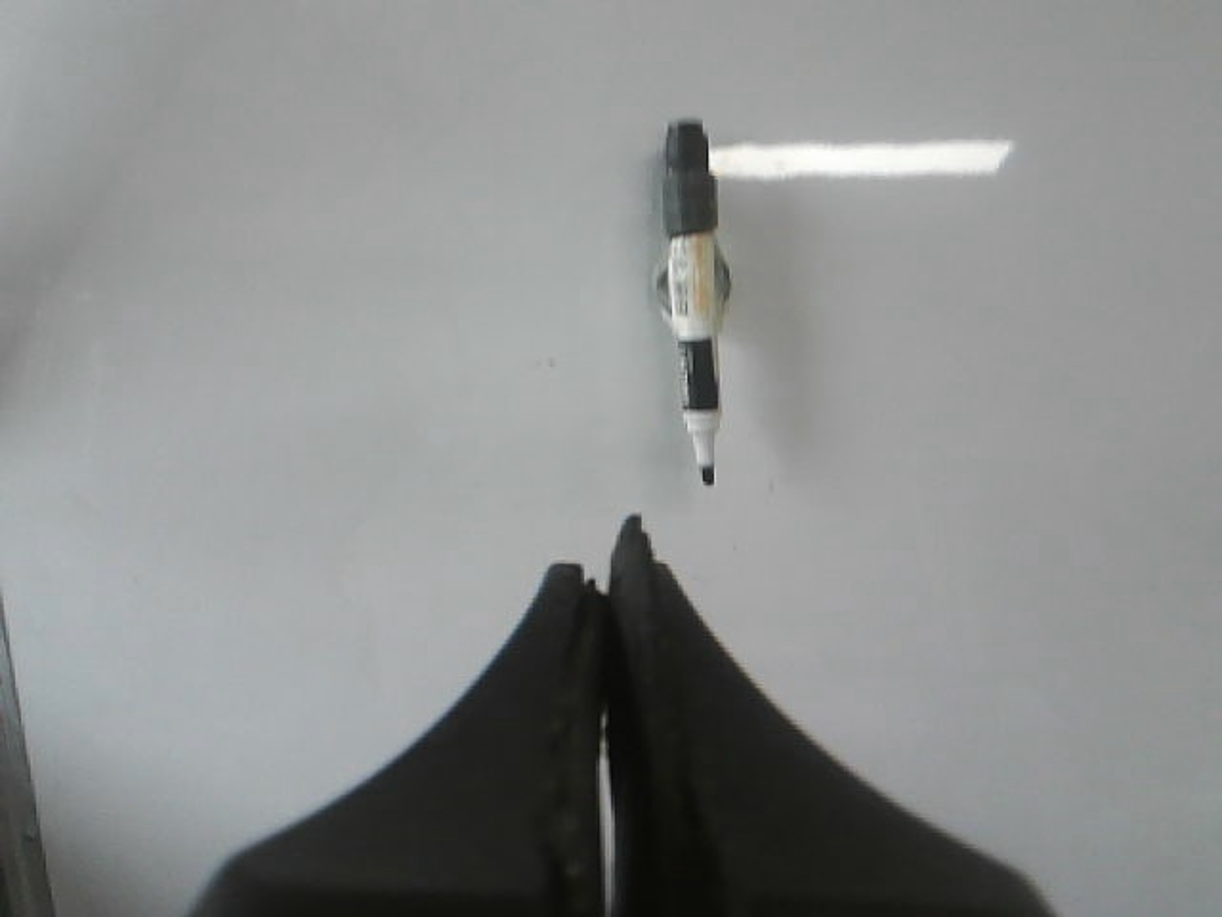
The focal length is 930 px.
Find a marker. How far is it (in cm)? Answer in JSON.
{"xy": [697, 276], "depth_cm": 33.9}
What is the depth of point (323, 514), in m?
0.387
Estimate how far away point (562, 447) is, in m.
0.380
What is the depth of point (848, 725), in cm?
40.3
